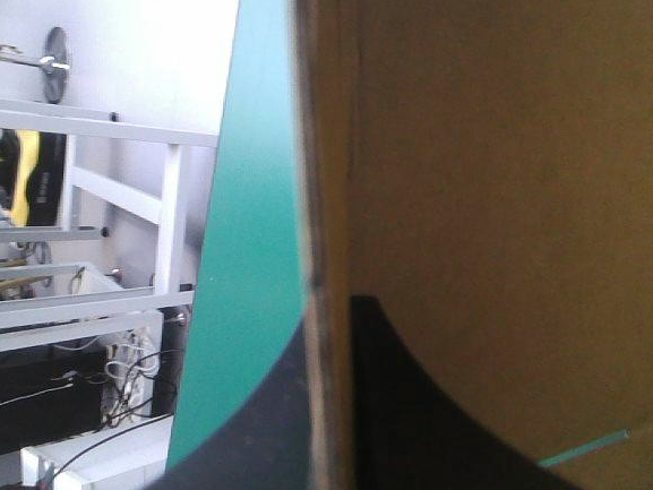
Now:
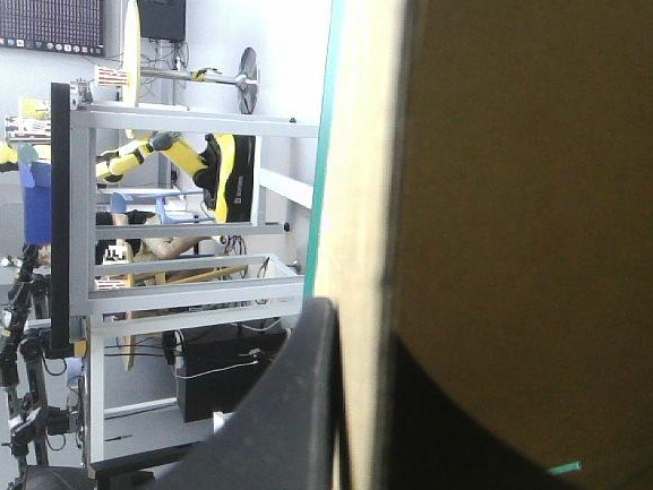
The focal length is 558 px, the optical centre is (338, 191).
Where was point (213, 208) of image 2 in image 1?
[9, 208]
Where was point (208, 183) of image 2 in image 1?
[3, 179]
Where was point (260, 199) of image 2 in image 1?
[72, 200]
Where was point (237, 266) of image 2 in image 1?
[40, 276]
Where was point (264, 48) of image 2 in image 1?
[77, 29]
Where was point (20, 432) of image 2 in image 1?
out of view
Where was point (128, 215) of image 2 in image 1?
out of view
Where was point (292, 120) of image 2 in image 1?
[113, 116]
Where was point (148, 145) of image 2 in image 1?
out of view
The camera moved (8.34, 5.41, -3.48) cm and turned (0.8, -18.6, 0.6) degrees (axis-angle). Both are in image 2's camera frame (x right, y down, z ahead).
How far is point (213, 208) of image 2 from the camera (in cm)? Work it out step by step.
Match in image 1: (9, 208)
Lens distortion: small
Without the rotation = (9, 208) rotated by (-0.8, 18.6, -0.6) degrees = (220, 216)
Parallax in y = 216 − 208 = 8 px, too small to triangulate
Estimated depth ≈ 367.2 cm
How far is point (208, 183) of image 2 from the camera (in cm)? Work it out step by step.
Match in image 1: (3, 179)
Lens distortion: small
Without the rotation = (3, 179) rotated by (-0.8, 18.6, -0.6) degrees = (216, 190)
Parallax in x = 216 − 208 = 8 px, too small to triangulate
Estimated depth ≈ 361.7 cm
